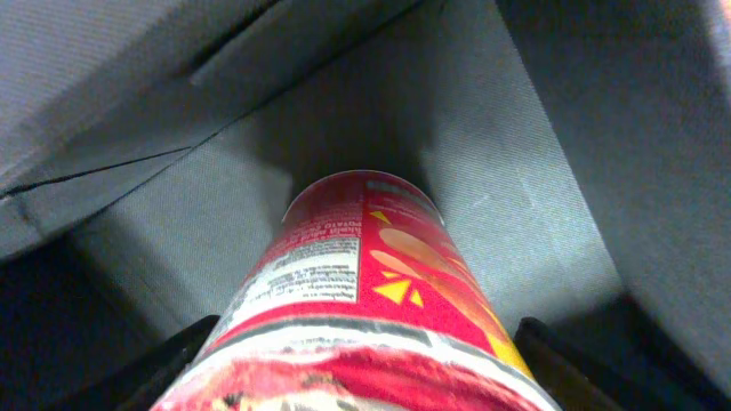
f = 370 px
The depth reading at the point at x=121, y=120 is 66 mm.
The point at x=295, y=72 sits 114 mm from the camera.
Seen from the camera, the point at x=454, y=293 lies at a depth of 74 mm.
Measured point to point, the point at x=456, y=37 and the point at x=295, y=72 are 58 mm apart.
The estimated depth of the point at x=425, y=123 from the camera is 137 mm.
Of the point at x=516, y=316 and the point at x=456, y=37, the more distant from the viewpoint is the point at x=516, y=316.
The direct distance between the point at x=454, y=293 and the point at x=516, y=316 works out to 104 mm.
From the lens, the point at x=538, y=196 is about 146 mm away.
